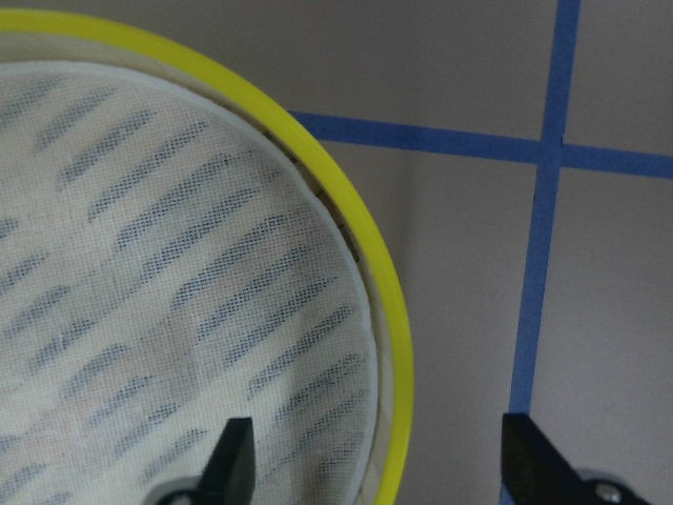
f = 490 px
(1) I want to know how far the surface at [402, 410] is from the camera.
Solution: 6.5 inches
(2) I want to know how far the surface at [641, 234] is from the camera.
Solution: 8.4 inches
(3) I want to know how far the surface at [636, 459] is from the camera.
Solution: 8.7 inches
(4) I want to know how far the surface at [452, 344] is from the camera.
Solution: 8.2 inches
